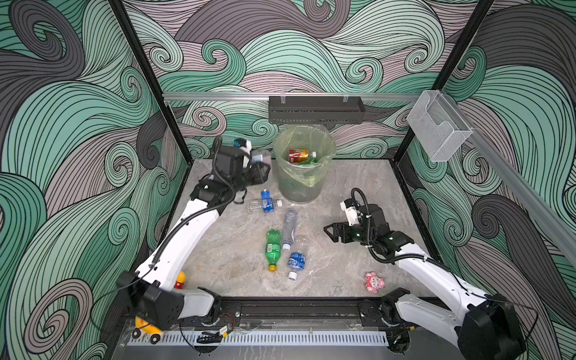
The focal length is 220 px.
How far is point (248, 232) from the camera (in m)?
0.944
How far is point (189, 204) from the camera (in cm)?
48.7
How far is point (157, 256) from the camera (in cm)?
41.5
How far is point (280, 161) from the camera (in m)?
0.845
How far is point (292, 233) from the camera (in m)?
0.897
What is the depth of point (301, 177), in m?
0.870
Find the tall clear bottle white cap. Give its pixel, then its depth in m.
(292, 218), 0.983 m
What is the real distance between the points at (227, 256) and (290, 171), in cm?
43.0
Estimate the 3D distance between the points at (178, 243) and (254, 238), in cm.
52.6
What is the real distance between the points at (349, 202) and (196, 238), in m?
0.502
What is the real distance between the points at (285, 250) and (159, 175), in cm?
65.3
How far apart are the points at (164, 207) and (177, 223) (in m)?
0.664
